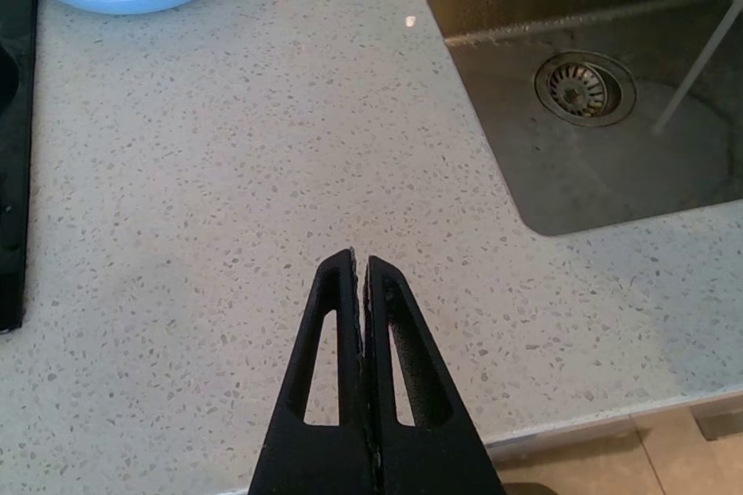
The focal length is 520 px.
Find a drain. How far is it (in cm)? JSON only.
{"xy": [583, 82], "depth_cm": 33.7}
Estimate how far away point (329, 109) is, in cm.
33.2
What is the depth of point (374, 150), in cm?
31.8
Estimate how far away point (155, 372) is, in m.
0.273
